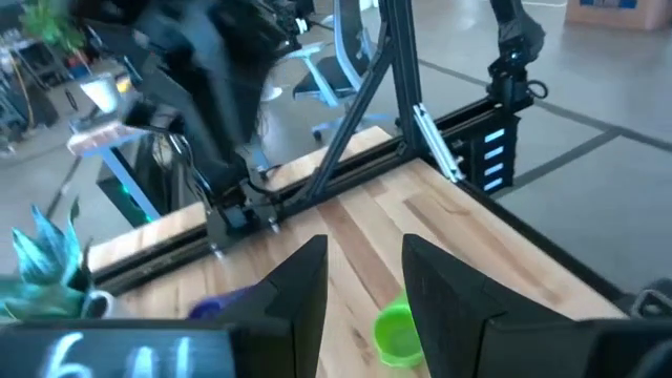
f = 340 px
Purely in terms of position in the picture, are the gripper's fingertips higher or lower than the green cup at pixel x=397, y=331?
higher
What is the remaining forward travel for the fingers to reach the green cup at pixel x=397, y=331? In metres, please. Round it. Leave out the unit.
0.22
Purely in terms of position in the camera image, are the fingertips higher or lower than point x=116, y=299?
higher
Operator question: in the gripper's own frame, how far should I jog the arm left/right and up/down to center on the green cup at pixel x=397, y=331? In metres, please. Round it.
0.06 right and 0.23 down
